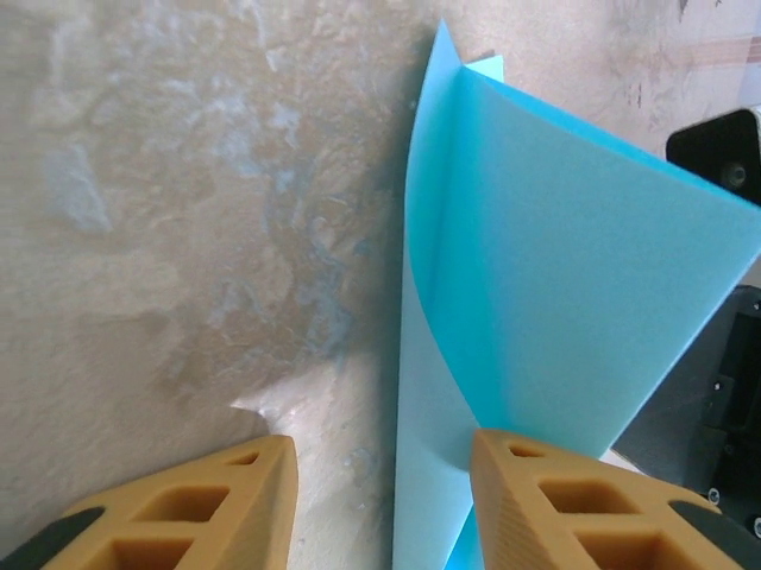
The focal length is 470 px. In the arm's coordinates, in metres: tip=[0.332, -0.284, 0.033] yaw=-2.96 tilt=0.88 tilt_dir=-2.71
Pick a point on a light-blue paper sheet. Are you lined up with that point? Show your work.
Light-blue paper sheet: pixel (572, 260)
Where the gripper would land, going straight down: (322, 420)
Offset right in the image ≈ 0.019 m
Offset up in the image ≈ 0.040 m
Image right, in the arm's axes = (cos(yaw), sin(yaw)) = (cos(-2.96), sin(-2.96)) = (-0.984, -0.181)
Image up, in the arm's axes = (-sin(yaw), cos(yaw)) = (0.181, -0.984)
Move = offset right × image right + offset up × image up = 0.019 × (-0.984, -0.181) + 0.040 × (0.181, -0.984) = (-0.011, -0.043) m
Target = tip + move = (0.332, -0.284) + (-0.011, -0.043) = (0.321, -0.327) m
Distance to move = √((-0.011)² + (-0.043)²) = 0.044 m
Lined up (within 0.02 m)? 0.044 ≥ 0.02, so no
